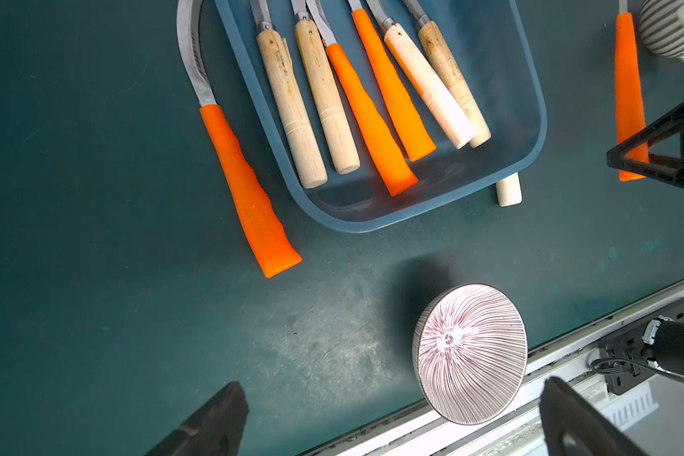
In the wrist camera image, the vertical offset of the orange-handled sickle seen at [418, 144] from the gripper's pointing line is forty-six millimetres up.
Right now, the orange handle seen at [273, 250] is one hundred seventy-five millimetres from the gripper tips.
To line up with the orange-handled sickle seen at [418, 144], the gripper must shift right.
